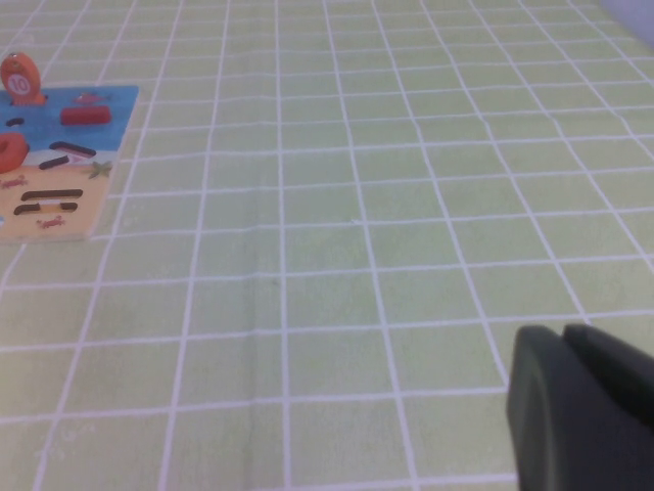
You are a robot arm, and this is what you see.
Question: How far does the camera sit from the spot at pixel column 535, row 345?
1. 49 cm
2. 11 cm
3. 5 cm
4. 23 cm
Answer: 2.

Question: Please give distance of the spot at pixel column 39, row 398 from the spot at pixel column 141, row 212.
1. 26 cm
2. 13 cm
Answer: 2.

Question: How far is the spot at pixel column 140, row 294 from me, looking through this camera?
1. 8 cm
2. 62 cm
3. 31 cm
4. 16 cm
Answer: 3.

Question: Tell me if the spot at pixel column 141, row 212 is farther away than the spot at pixel column 64, row 296.
1. Yes
2. No
Answer: 1.

Question: Say the depth of the spot at pixel column 39, row 398.
1. 13 cm
2. 6 cm
3. 55 cm
4. 27 cm
Answer: 4.

Question: In this picture, how far from the camera is the spot at pixel column 360, row 368?
1. 15 cm
2. 49 cm
3. 88 cm
4. 27 cm
Answer: 4.

Question: What distance separates the spot at pixel column 64, row 296 from the spot at pixel column 535, row 345?
1. 42 cm
2. 26 cm
Answer: 2.

